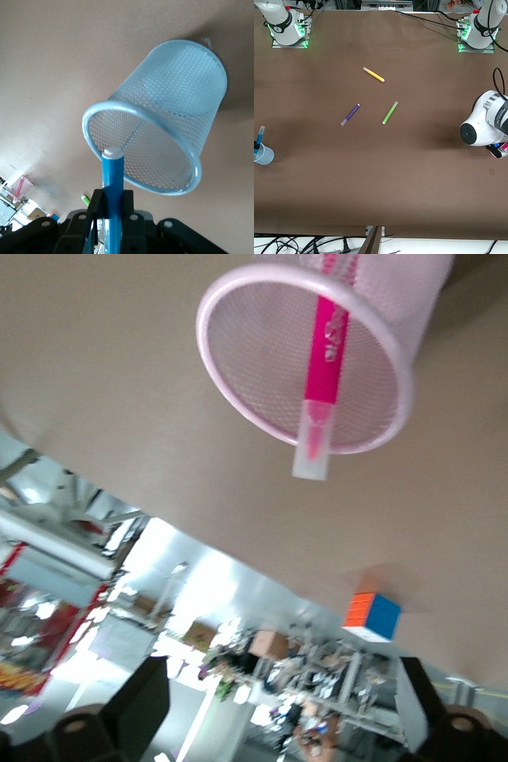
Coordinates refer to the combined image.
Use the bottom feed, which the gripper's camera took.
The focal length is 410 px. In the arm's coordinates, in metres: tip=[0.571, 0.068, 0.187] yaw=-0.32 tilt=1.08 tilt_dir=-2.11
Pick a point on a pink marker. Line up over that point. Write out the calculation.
Pink marker: at (326, 355)
Spot straight below the gripper: (411, 345)
Error right in the image ≈ -0.024 m
Error up in the image ≈ 0.059 m (measured in the arm's xy plane; from this camera angle, the point appears below the landing spot)
Image right, in the arm's axes = (cos(yaw), sin(yaw)) = (cos(-0.32), sin(-0.32)) = (0.949, -0.315)
Image up, in the arm's axes = (-sin(yaw), cos(yaw)) = (0.315, 0.949)
Move = error right * image right + error up * image up = -0.024 * (0.949, -0.315) + 0.059 * (0.315, 0.949) = (-0.004, 0.064) m
Goal = tip + move = (0.571, 0.068) + (-0.004, 0.064) = (0.567, 0.132) m
Length of the move = sqrt((-0.004)^2 + 0.064^2) = 0.064 m
Lined up before moving (within 0.02 m)? 0.064 >= 0.02, so no
